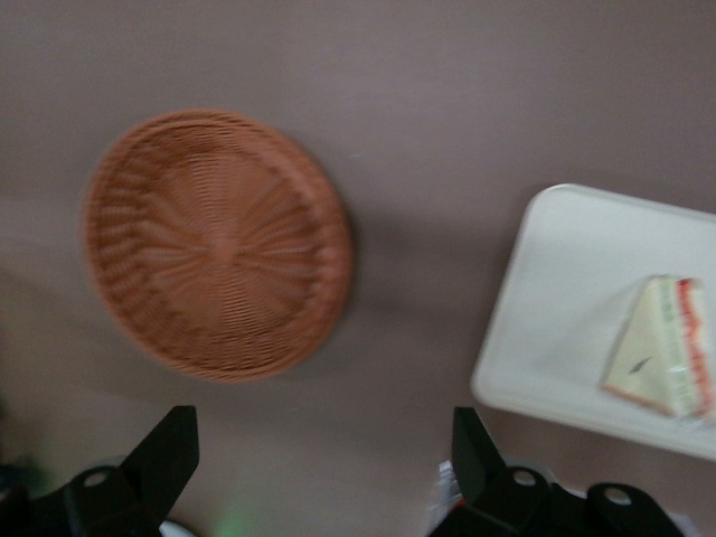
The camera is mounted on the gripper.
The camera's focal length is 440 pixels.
point 472,28 distance from lens - 41.5 cm
point 687,37 distance from lens - 39.7 cm
point 6,179 distance from lens - 52.1 cm
point 233,336 distance from lens - 52.6 cm
